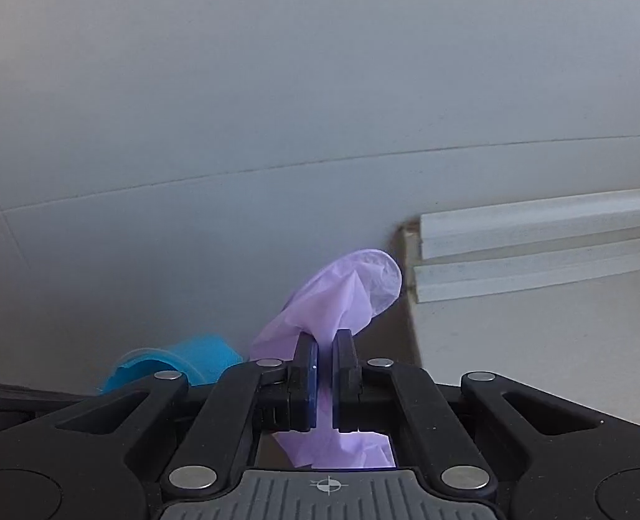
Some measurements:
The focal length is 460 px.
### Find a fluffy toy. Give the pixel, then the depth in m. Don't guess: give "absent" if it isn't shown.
absent

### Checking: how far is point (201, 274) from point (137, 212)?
0.069 m.

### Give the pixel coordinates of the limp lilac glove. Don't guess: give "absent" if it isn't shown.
(335, 299)

